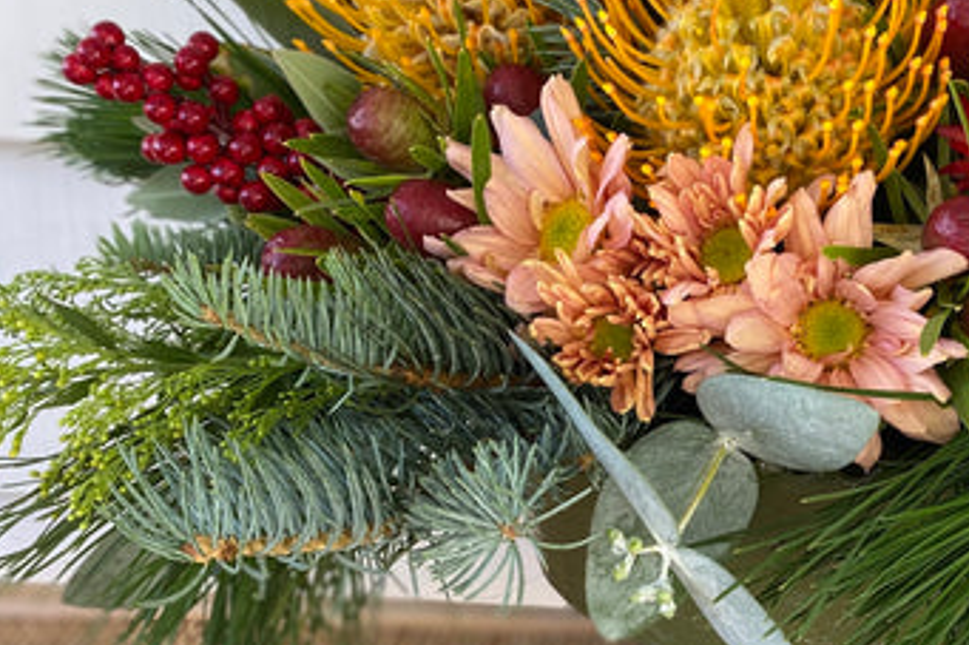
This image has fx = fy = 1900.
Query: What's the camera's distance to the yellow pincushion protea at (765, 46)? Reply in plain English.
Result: About 46.9 centimeters.
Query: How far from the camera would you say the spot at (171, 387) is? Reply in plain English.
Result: Roughly 50.7 centimeters.
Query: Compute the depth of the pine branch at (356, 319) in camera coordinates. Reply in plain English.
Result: Estimated at 49.4 centimeters.
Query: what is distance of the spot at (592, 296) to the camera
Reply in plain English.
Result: Approximately 47.3 centimeters.
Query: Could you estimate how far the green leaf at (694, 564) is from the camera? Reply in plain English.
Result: Depth: 47.0 centimeters.
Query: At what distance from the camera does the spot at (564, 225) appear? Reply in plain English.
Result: Maybe 48.0 centimeters.
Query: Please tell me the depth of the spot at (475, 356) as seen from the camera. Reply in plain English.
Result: 52.3 centimeters from the camera.
